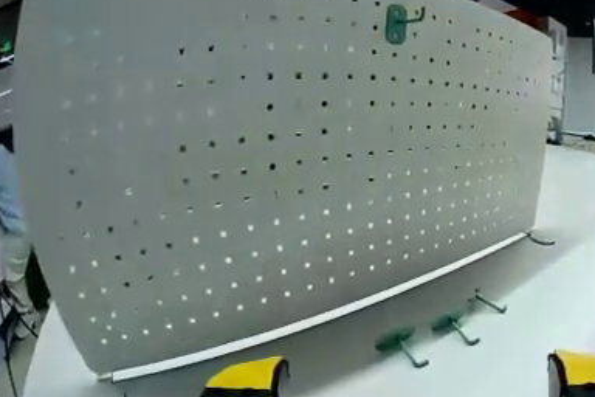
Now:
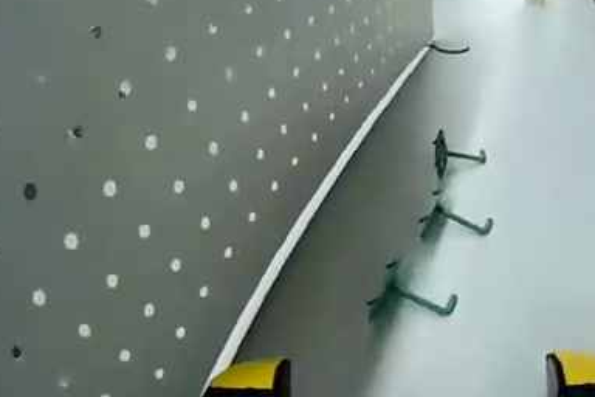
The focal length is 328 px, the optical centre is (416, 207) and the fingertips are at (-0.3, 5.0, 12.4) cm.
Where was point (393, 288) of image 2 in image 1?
[398, 343]
